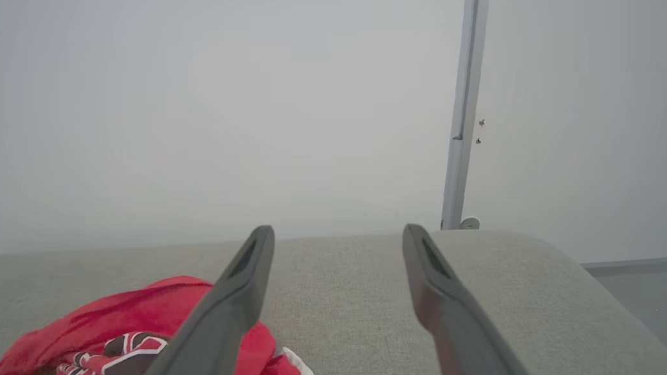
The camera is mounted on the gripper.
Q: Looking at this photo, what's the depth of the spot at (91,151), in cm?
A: 56.9cm.
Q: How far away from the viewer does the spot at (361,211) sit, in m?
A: 0.654m.
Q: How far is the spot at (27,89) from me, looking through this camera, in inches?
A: 20.5in.
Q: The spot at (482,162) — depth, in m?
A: 0.675m.
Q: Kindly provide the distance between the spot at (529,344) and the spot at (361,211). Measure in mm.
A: 386mm.
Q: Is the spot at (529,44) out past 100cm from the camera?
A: No.
